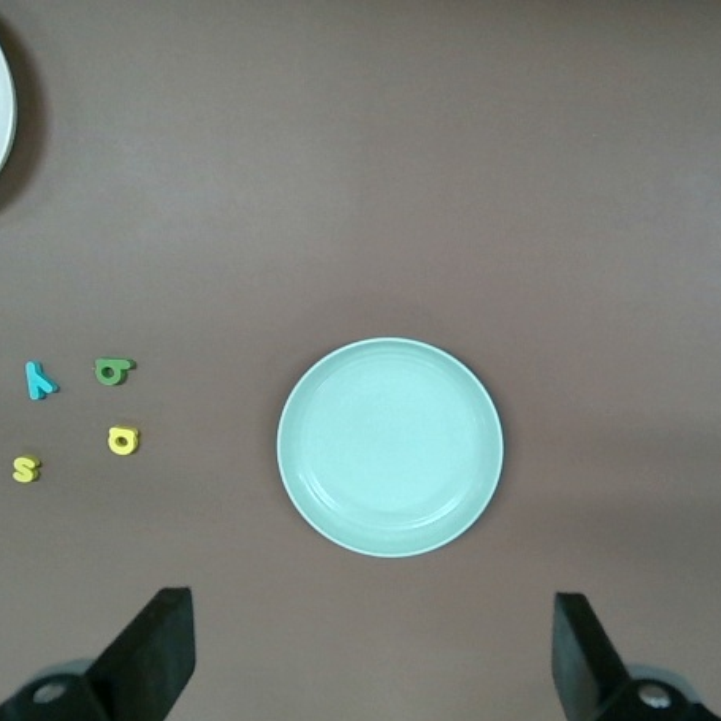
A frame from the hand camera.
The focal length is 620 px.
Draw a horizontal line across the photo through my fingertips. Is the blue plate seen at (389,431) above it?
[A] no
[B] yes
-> B
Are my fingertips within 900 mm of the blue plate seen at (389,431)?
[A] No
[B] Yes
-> B
